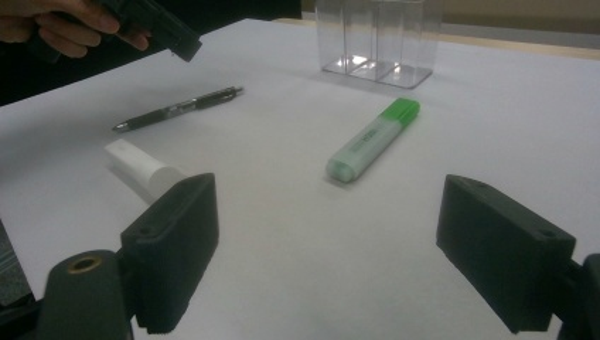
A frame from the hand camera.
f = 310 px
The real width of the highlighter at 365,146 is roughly 2.3 cm.
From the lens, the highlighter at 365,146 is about 23.7 cm away.
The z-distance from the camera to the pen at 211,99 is 35.6 cm.
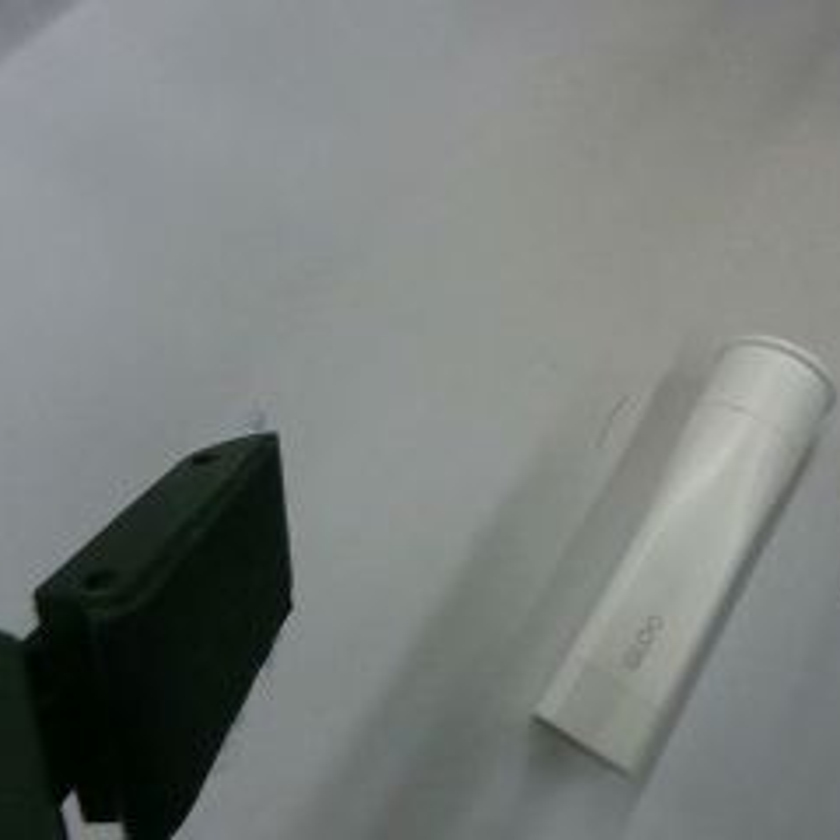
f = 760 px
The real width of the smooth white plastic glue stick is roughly 2.0 cm.
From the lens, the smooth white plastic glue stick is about 15.1 cm away.
